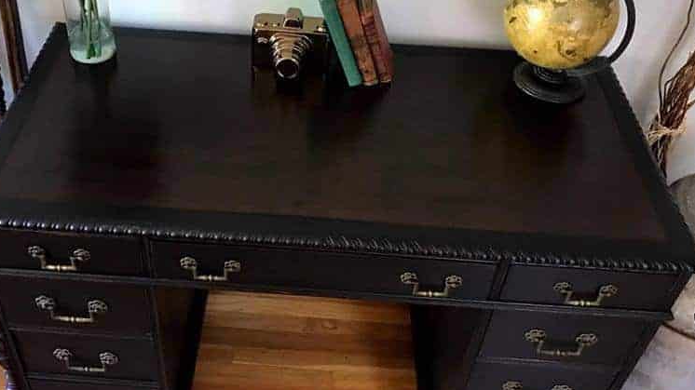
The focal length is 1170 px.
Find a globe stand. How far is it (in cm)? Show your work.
Position in the image: (548, 84)
Edges: (514, 73), (584, 95)
Apparent size = sqrt((584 - 514)^2 + (95 - 73)^2) = 73 px
True size ≈ 14.7 cm
Distance from the camera = focal length * true size / apparent size = 1170 * 14.7 / 73 = 235.6 cm
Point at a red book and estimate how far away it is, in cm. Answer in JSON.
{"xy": [354, 26], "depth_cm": 226.5}
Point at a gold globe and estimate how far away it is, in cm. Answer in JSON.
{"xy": [561, 14], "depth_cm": 219.4}
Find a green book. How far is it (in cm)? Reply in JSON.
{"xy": [336, 25], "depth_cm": 226.0}
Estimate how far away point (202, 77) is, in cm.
238.5
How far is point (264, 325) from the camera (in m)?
2.907
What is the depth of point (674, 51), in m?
2.495
